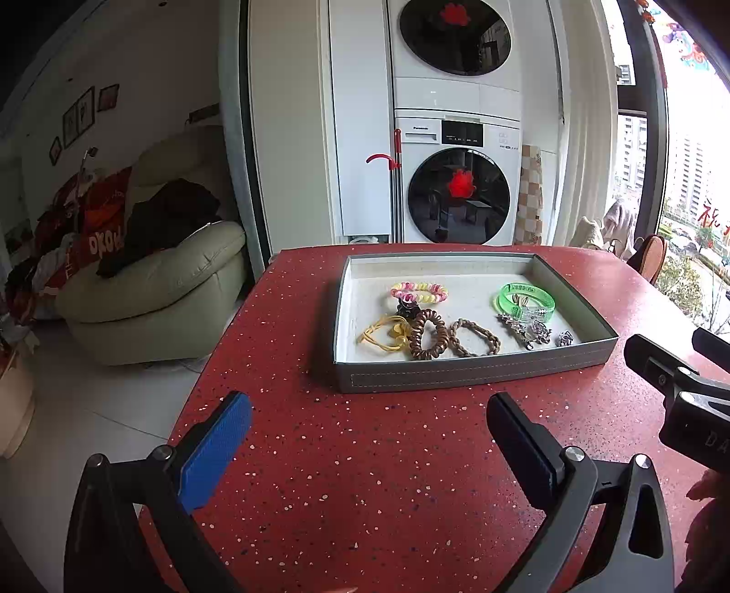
Operator: I need to know if pixel (224, 217) is closer than 2000 millimeters to the camera.
[a] Yes
[b] No
Robot: a
Operator: Is pixel (257, 537) in excess of 65 millimeters from the lens?
[a] No
[b] Yes
Robot: b
Operator: Nearer to camera: pixel (473, 309), or pixel (568, 228)?
[a] pixel (473, 309)
[b] pixel (568, 228)
Robot: a
Operator: What depth would a depth sensor at the camera report for pixel (418, 438)?
[a] 368 millimeters
[b] 706 millimeters
[c] 192 millimeters
Robot: c
Operator: How far into the scene is pixel (527, 143), counting from the camera?
[a] 253 millimeters
[b] 1102 millimeters
[c] 2299 millimeters
[d] 528 millimeters
Robot: b
Operator: What distance is pixel (527, 212) from the camera at?
[a] 1224 millimeters
[b] 2461 millimeters
[c] 4949 millimeters
[d] 9954 millimeters
Robot: a
Operator: Please compute the straight-line distance between pixel (527, 212) and pixel (473, 309).
[a] 4606 millimeters
[b] 1254 millimeters
[c] 654 millimeters
[d] 2403 millimeters
Robot: b
